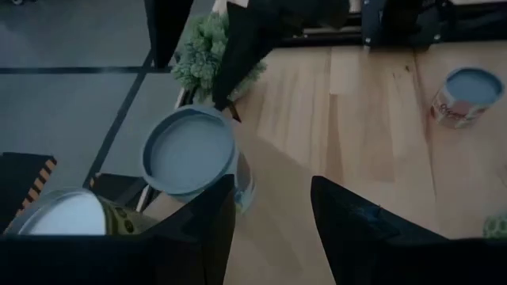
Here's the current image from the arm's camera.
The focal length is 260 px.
In the camera's view, which way, left or right, should the blue-grey can at (191, 150) be pushed to move it toward the gripper? Return JSON.
Answer: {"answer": "right"}
Someone told to hand over the left one of the white-topped can at (64, 215) and the blue-grey can at (191, 150), as seen in this photo, gives the white-topped can at (64, 215). Was that wrong? Return JSON.
Answer: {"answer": "no"}
Nudging the white-topped can at (64, 215) sideways with fingers on its left side in the camera's view: away from the gripper or toward the gripper? Return JSON.
Answer: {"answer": "toward the gripper"}
If the photo were flipped upside down, which of the white-topped can at (64, 215) or the blue-grey can at (191, 150) would end up nearer the top edge? Return JSON.
Answer: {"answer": "the white-topped can"}
